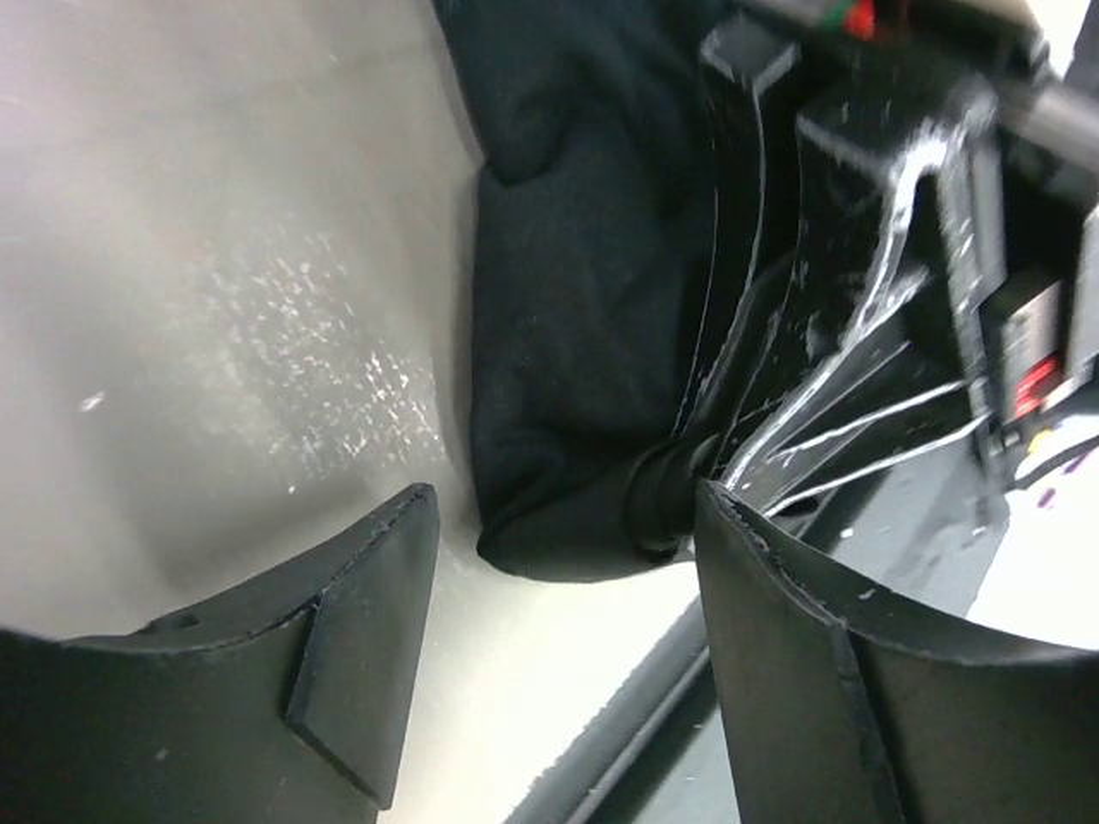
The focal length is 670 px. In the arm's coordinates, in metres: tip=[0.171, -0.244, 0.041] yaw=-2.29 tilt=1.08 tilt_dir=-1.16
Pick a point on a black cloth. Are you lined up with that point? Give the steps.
Black cloth: at (581, 90)
Spot straight below the gripper: (506, 494)
Gap right in the image ≈ 0.019 m
Gap up in the image ≈ 0.107 m
Image right, in the arm's axes = (cos(yaw), sin(yaw)) = (cos(-2.29), sin(-2.29)) = (-0.659, -0.752)
Image up, in the arm's axes = (-sin(yaw), cos(yaw)) = (0.752, -0.659)
Move = gap right × image right + gap up × image up = 0.019 × (-0.659, -0.752) + 0.107 × (0.752, -0.659) = (0.068, -0.085) m
New position = tip + move = (0.171, -0.244) + (0.068, -0.085) = (0.239, -0.329) m
Distance to move = √(0.068² + (-0.085)²) = 0.109 m
Lined up (within 0.02 m)? 0.109 ≥ 0.02, so no
